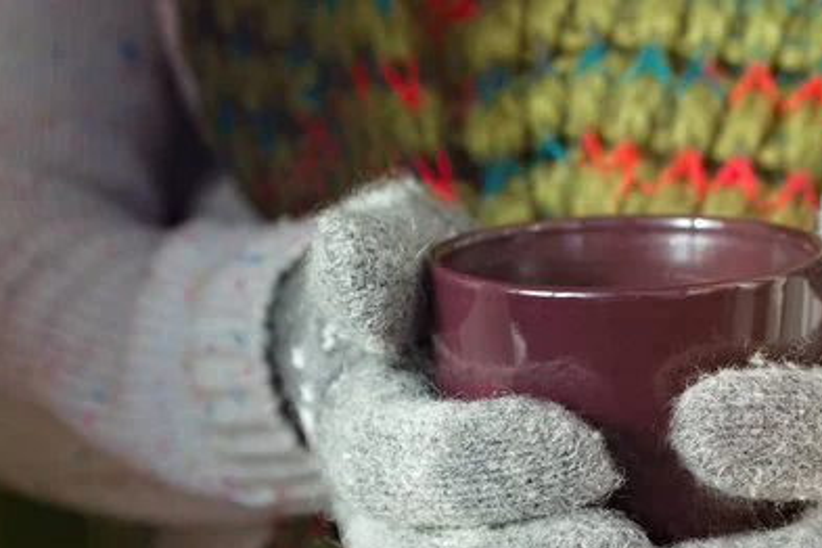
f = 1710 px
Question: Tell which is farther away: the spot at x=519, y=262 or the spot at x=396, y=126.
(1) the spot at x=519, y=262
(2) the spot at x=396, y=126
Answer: 2

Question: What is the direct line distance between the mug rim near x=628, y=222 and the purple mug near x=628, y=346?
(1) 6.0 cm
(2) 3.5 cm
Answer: 1

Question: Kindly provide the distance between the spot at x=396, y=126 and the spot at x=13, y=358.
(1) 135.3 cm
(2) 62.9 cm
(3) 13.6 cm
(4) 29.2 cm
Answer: 3

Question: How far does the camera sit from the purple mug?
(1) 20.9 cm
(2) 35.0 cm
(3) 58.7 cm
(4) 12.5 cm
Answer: 2

